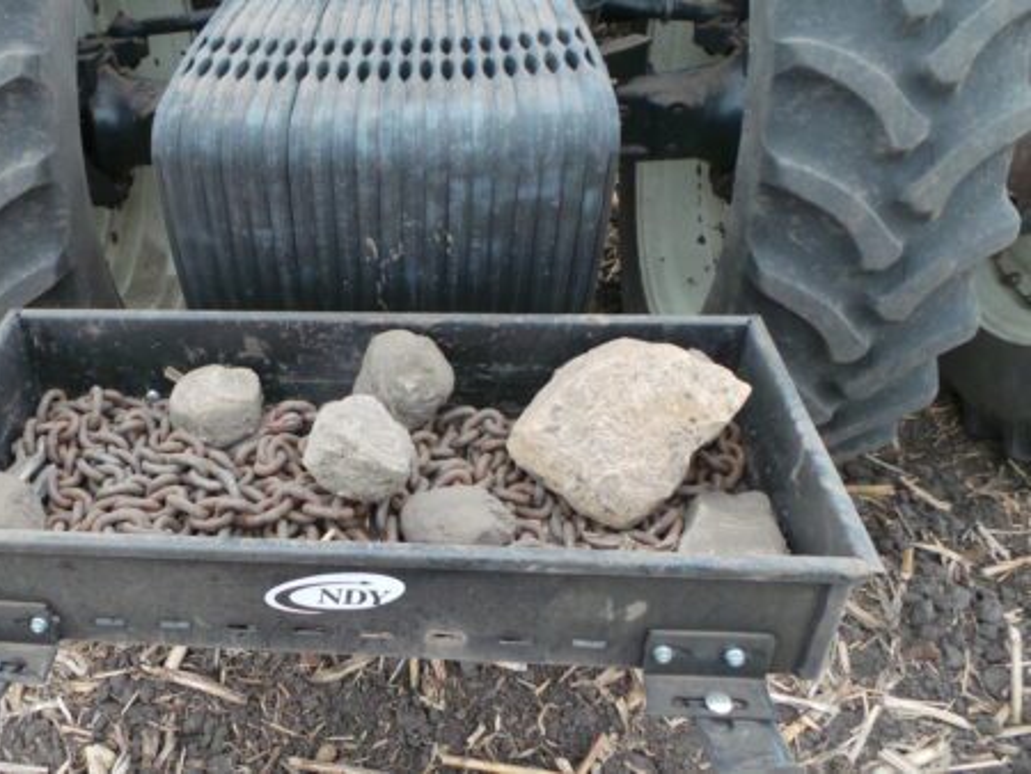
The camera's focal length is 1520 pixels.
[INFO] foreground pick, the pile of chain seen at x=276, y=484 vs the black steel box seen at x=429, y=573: the black steel box
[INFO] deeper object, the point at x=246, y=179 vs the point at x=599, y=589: the point at x=246, y=179
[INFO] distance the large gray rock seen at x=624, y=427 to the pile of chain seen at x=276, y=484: 0.33 metres
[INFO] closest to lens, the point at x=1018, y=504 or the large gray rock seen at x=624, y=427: the large gray rock seen at x=624, y=427
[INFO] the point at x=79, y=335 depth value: 1.57 metres
